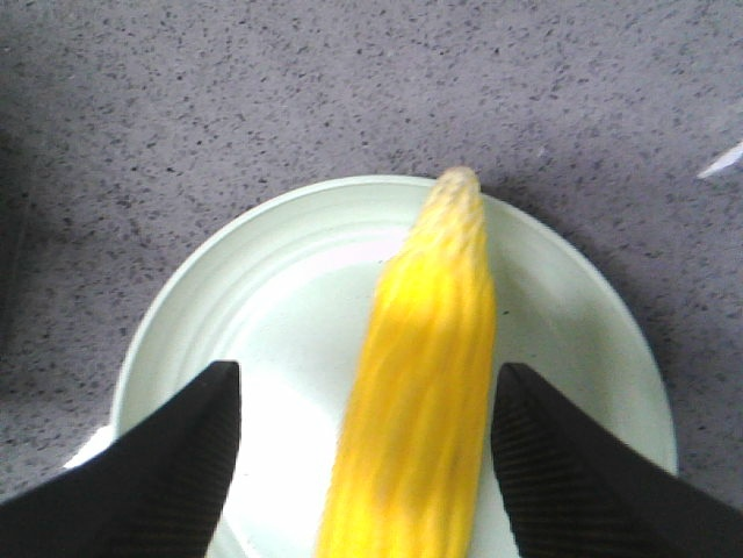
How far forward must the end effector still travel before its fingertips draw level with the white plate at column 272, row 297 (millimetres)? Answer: 109 millimetres
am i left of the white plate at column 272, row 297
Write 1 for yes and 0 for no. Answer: 0
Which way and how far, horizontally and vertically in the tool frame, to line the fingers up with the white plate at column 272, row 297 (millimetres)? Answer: 39 millimetres left; 25 millimetres down
